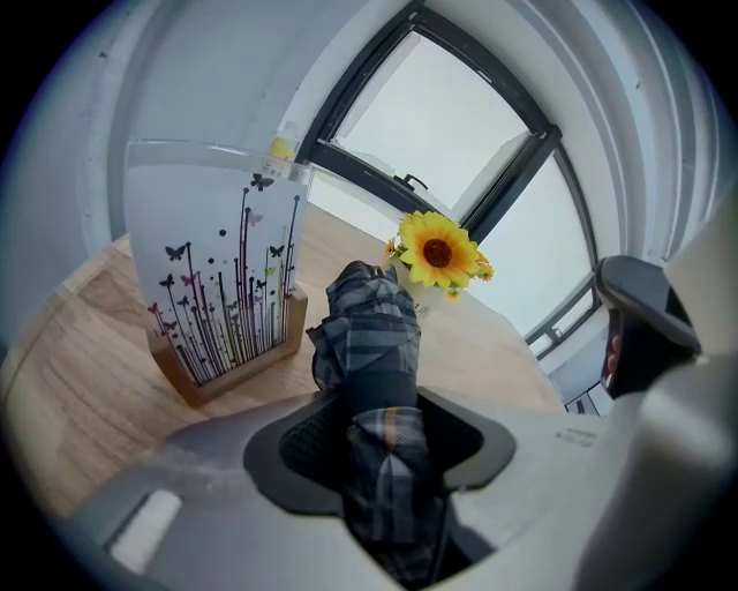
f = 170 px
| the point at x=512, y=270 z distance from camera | 98.1 centimetres |
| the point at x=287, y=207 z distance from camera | 8.6 centimetres |
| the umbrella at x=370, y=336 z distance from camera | 9.4 centimetres |
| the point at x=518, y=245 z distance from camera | 86.5 centimetres |
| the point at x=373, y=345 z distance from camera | 9.2 centimetres |
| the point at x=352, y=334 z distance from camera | 9.5 centimetres |
